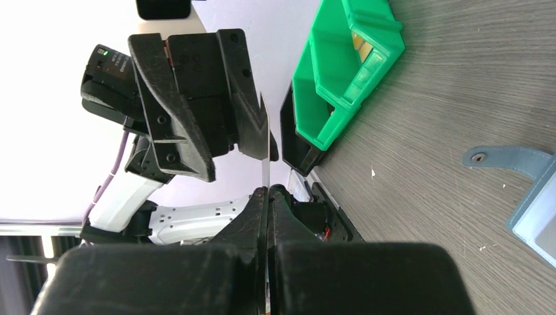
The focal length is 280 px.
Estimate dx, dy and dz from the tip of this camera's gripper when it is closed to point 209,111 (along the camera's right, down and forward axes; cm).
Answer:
(-5.0, -5.9, 8.1)

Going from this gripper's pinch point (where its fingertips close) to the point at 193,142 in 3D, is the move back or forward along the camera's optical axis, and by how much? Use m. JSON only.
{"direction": "forward", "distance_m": 0.022}

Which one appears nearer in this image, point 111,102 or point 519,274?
point 519,274

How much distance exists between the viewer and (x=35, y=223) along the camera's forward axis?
79.9cm

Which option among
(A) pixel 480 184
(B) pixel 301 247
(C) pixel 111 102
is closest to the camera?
(B) pixel 301 247

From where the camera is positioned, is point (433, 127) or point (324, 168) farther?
point (324, 168)

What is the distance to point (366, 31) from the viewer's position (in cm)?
34.5

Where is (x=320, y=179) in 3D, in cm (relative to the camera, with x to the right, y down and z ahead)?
(10.1, 4.0, 62.6)

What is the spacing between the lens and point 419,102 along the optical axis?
13.07 inches

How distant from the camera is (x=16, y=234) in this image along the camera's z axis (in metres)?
0.81

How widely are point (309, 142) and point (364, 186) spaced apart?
0.16 m

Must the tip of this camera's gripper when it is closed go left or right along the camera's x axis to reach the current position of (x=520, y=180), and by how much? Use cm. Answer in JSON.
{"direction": "right", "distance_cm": 19.2}

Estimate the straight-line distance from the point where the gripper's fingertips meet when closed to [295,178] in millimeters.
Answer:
646

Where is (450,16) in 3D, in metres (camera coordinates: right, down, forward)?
(0.185, -0.152, 0.294)

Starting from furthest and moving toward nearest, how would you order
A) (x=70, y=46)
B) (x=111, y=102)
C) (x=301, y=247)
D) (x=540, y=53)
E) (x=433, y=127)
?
(x=70, y=46) → (x=433, y=127) → (x=111, y=102) → (x=540, y=53) → (x=301, y=247)

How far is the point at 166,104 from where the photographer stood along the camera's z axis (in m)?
0.18

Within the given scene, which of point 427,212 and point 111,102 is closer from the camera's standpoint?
point 111,102

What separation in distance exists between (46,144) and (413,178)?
32.18 inches

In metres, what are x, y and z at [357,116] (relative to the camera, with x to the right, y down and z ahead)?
(0.140, -0.075, 0.478)

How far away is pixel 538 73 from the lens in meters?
0.21

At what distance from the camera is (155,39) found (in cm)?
19.9

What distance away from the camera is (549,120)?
0.20 meters

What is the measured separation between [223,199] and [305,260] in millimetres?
839

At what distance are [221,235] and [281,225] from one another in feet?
0.07

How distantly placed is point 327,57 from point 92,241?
0.49 m

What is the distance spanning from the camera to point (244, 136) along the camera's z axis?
21.1 centimetres

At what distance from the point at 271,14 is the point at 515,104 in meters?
0.56
